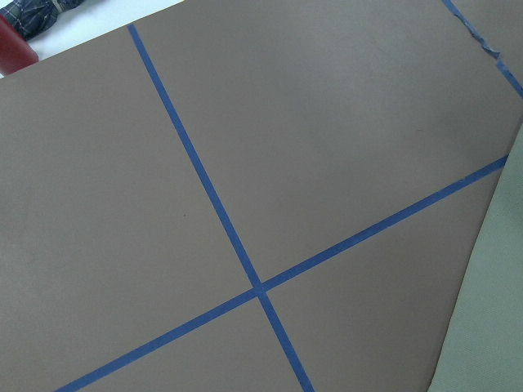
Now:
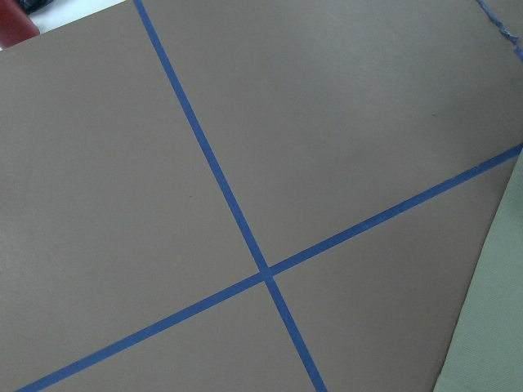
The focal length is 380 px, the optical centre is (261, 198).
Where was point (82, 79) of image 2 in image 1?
[79, 104]
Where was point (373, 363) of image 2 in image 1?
[365, 375]
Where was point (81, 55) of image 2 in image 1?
[78, 80]
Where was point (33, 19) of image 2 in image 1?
[31, 45]
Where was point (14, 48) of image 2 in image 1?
[13, 75]
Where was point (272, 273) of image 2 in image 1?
[265, 288]
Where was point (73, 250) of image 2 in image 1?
[71, 270]
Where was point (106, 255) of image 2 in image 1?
[104, 274]
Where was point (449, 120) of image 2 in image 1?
[435, 135]
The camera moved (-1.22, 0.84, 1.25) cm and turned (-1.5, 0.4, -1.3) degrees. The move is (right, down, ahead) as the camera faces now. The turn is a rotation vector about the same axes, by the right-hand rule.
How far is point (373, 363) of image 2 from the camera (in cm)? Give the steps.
In image 1: (365, 375)
Lens distortion: small
Without the rotation = (365, 375) rotated by (1.5, -0.4, 1.3) degrees = (357, 365)
Disparity in x = 357 - 373 = -16 px
Pixels from centre = 357 - 261 = 96 px
Depth = (focal length * move right - pixels from centre * move ahead) / disparity = (380 * (-1.22) - 96 * 1.25) / (-16) = (-463.6 - 120) / (-16) = -583.6 / (-16) = 36.5 cm
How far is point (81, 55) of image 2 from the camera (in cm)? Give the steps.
In image 1: (78, 80)
Lens distortion: small
Without the rotation = (78, 80) rotated by (1.5, -0.4, 1.3) degrees = (76, 64)
Disparity in y = 64 - 55 = 9 px, too small to triangulate
Depth ≈ 48.0 cm
